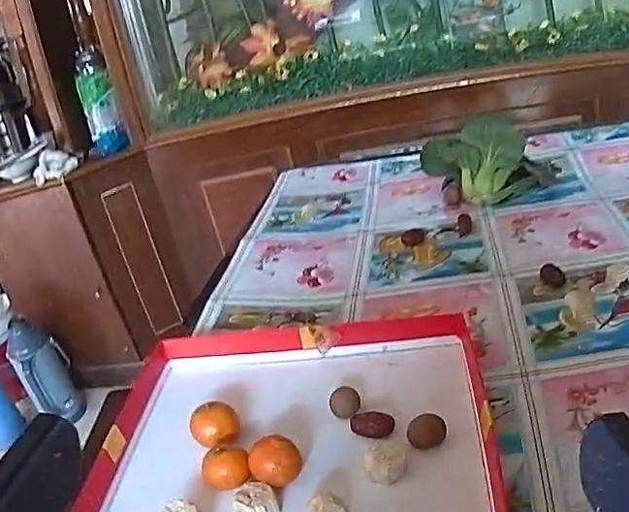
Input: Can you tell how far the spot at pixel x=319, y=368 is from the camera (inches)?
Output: approx. 19.1 in
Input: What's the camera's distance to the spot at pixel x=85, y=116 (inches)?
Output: approx. 66.1 in
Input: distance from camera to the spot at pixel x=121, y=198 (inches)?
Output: approx. 66.1 in
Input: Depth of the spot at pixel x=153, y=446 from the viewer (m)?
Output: approx. 0.428 m
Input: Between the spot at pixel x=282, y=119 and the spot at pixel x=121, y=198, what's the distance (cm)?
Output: approx. 52.7 cm
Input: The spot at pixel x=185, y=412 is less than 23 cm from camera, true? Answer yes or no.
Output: no
